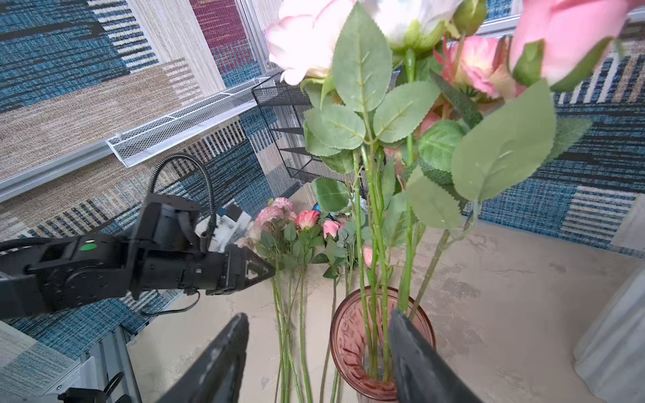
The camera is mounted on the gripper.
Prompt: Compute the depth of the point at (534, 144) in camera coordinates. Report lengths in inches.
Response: 5in

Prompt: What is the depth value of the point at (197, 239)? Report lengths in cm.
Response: 34cm

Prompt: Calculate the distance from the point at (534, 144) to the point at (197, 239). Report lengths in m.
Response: 0.37m

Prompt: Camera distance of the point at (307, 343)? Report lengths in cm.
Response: 45cm

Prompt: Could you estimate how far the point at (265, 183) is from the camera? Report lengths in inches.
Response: 35in

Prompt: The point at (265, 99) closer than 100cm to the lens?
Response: yes

